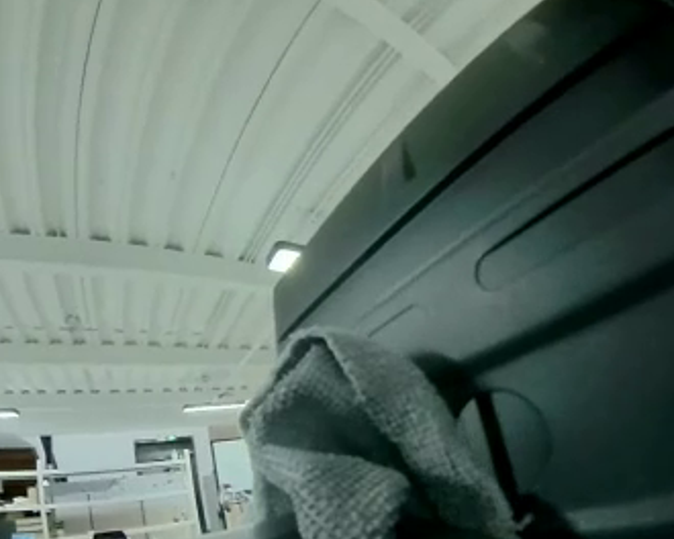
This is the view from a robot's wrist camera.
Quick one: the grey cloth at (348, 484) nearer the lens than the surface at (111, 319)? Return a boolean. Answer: True
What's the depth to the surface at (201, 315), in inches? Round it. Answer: 108 inches
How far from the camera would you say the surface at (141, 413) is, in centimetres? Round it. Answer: 364 centimetres
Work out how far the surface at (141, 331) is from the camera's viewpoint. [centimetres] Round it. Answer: 270 centimetres
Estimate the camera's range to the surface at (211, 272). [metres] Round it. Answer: 2.11 metres
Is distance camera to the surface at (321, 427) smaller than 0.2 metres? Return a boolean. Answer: True
